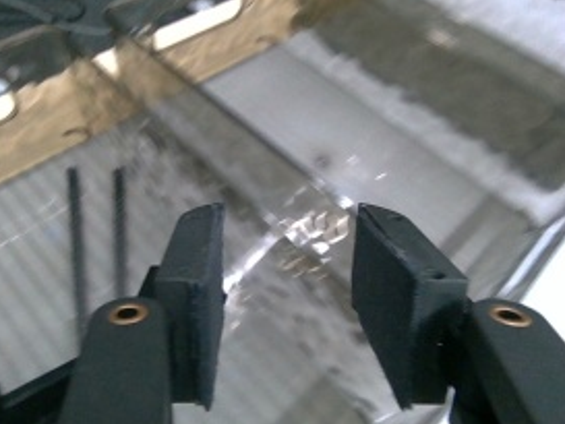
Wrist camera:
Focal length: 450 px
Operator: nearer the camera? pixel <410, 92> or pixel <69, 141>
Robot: pixel <69, 141>
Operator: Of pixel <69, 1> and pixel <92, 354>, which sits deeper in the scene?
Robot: pixel <69, 1>
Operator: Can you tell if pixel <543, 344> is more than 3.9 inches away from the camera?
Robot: no
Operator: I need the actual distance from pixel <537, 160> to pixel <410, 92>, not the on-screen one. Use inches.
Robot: 3.7
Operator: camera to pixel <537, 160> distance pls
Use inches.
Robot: 12.0
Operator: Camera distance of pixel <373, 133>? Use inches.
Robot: 13.1
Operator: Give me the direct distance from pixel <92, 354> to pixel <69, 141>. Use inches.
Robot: 10.2
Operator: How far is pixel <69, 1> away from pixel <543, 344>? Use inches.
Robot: 68.7
